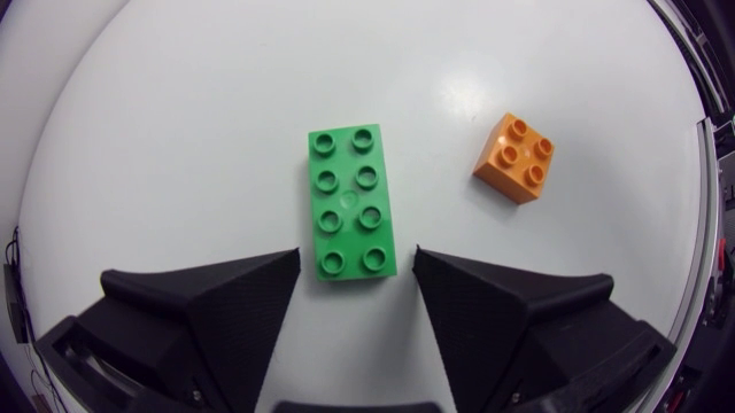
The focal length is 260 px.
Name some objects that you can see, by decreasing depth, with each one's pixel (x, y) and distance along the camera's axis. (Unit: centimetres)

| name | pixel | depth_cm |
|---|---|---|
| green toy brick | [353, 228] | 10.0 |
| orange toy brick | [515, 160] | 9.9 |

